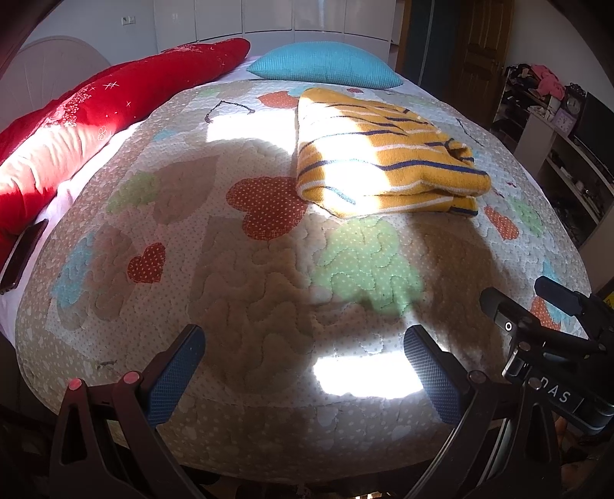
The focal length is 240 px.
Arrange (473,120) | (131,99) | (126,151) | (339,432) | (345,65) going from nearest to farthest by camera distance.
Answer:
(339,432)
(126,151)
(131,99)
(345,65)
(473,120)

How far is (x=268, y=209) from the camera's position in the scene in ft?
0.720

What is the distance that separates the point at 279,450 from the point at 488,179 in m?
0.284

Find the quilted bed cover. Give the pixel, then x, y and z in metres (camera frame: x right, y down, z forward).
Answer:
(249,291), at (-0.039, 0.025, 0.163)

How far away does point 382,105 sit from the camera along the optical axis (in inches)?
11.23

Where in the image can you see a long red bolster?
(115,103)

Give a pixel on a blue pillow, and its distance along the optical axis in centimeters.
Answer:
(326,63), 48.0 centimeters

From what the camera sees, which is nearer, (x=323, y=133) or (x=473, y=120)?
(x=323, y=133)

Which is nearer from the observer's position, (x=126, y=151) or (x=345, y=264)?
(x=345, y=264)

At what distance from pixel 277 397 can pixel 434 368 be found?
0.308 ft

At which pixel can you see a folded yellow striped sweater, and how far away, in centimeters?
(383, 161), 19.0 centimeters

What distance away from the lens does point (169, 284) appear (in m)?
0.161

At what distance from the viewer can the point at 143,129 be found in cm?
35.3

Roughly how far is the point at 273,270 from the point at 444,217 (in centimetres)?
18.9

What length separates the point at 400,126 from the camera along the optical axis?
0.245m

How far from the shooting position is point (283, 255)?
183 mm

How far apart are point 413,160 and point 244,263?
167 millimetres

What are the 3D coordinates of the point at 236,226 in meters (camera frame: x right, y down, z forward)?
(-0.062, -0.027, 0.205)

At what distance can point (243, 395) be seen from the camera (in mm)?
124

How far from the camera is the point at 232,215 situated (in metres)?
0.212

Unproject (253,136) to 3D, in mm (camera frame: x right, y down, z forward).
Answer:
(-78, -182, 319)
